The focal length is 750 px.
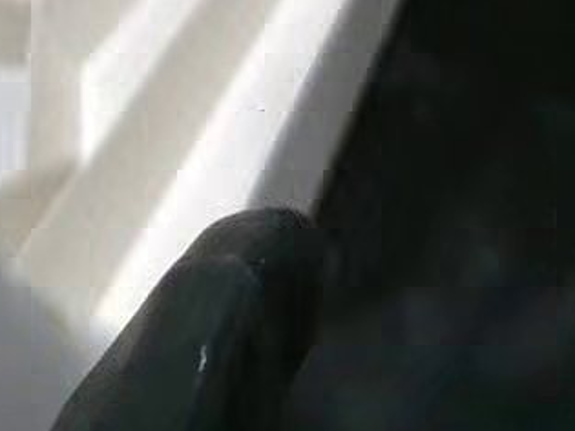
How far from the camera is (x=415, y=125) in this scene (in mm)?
220

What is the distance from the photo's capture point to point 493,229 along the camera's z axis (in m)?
0.195

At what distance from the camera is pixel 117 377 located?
0.066 metres

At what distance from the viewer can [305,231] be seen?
94 mm

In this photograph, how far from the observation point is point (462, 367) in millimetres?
173

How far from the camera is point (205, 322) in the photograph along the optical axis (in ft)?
0.226

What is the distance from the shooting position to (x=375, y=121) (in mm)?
223

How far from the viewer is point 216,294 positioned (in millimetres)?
72

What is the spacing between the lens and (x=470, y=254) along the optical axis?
19.1cm
